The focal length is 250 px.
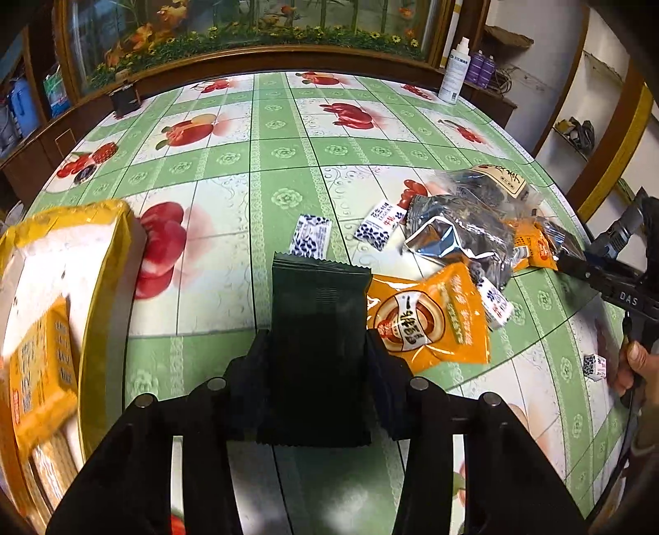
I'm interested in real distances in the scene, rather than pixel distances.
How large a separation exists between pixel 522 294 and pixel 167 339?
0.25 m

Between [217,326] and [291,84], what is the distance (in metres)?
0.41

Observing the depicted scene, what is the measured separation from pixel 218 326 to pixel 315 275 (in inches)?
2.36

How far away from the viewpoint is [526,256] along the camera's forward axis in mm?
161

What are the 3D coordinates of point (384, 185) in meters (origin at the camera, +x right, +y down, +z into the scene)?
(0.057, -0.072, 0.203)

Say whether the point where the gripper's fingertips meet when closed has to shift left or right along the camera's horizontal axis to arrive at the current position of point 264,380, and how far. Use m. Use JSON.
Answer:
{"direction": "left", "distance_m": 0.021}

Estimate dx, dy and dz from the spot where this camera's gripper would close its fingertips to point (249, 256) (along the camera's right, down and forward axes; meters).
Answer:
(-0.041, -0.043, 0.023)

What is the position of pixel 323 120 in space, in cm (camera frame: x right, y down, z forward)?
(0.9, -18.0, 26.8)

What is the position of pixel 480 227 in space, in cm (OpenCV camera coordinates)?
(11.6, -3.0, 15.1)

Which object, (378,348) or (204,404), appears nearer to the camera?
(204,404)

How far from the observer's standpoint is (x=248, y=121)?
257mm

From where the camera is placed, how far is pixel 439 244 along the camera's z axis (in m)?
0.15

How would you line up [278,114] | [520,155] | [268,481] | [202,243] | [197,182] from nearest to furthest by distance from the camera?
[268,481], [202,243], [197,182], [278,114], [520,155]

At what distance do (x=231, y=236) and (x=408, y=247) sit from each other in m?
0.12

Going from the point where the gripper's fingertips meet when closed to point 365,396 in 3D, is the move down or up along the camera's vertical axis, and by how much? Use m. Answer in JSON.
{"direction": "down", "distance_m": 0.022}

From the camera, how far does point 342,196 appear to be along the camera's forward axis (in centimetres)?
18.9

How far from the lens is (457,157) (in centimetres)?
26.1

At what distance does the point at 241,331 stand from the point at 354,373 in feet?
0.20

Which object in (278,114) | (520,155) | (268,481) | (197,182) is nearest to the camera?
(268,481)

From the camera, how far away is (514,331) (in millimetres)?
137

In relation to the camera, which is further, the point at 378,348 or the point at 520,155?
the point at 520,155

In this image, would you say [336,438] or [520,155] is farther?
[520,155]

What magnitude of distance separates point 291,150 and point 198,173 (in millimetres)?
90

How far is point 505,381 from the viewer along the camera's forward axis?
118 millimetres

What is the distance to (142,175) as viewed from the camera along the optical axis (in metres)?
0.20

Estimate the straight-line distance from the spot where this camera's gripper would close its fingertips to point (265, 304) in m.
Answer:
0.03

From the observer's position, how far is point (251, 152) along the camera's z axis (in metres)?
0.22
